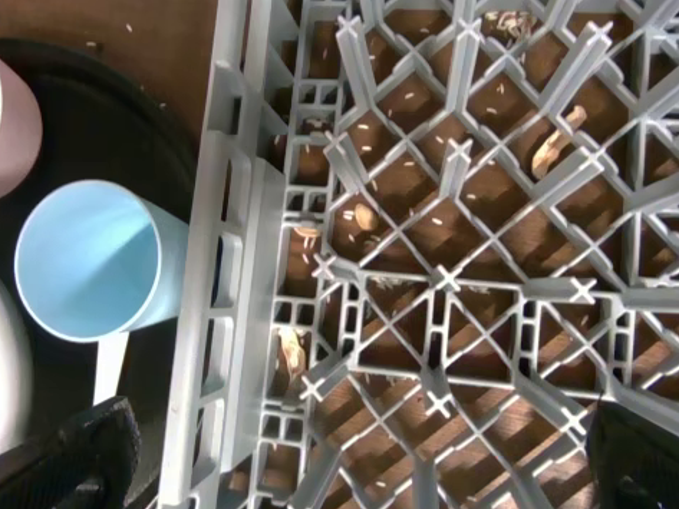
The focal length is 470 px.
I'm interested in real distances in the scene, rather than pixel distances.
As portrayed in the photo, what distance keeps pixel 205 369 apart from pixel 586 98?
25.9 cm

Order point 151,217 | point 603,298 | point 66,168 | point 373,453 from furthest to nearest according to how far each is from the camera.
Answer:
point 66,168
point 373,453
point 603,298
point 151,217

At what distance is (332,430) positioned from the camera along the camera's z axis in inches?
11.17

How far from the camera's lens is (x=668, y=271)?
0.802 feet

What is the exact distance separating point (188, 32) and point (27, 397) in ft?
0.887

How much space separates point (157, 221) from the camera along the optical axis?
0.718ft

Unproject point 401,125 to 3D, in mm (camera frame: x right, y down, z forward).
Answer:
(39, -81, 292)

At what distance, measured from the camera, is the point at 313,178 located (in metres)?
0.295

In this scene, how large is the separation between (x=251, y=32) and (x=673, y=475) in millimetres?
239

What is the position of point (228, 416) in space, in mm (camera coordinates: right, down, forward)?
(-55, 82, 236)

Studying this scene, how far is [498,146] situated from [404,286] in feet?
0.312

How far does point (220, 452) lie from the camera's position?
232 mm

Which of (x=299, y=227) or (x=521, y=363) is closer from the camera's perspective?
(x=521, y=363)

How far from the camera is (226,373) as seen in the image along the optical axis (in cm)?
23.0

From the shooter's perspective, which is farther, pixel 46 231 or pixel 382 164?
pixel 382 164

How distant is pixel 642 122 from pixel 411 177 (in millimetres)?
132

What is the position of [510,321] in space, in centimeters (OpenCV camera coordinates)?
(9.7, 3.8, 26.1)

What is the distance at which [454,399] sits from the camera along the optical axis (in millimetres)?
255

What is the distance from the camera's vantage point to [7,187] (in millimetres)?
317

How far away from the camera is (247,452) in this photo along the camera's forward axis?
0.847 feet

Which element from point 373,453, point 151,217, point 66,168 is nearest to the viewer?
point 151,217

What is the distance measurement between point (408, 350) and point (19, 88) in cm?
29.7

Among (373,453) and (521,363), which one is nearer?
(521,363)
